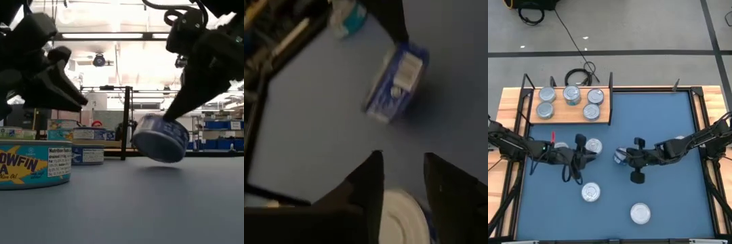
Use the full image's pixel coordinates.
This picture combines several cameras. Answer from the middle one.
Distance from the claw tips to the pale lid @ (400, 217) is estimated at 78 millimetres.
